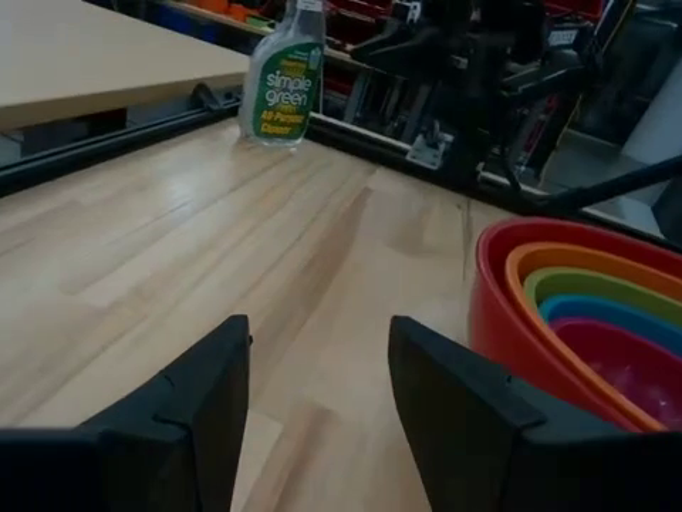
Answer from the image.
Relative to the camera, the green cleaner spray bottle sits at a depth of 63.8 cm.
